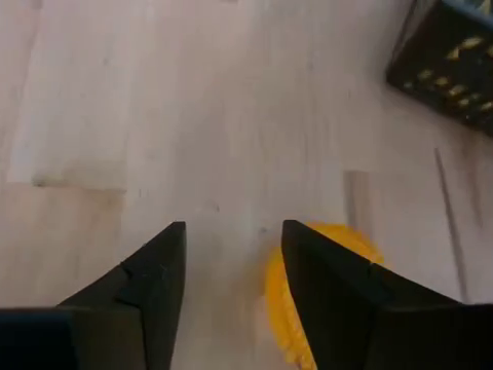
**how much distance between gripper fingers and the black basket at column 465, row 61
Give it in cm.**
around 10.0 cm

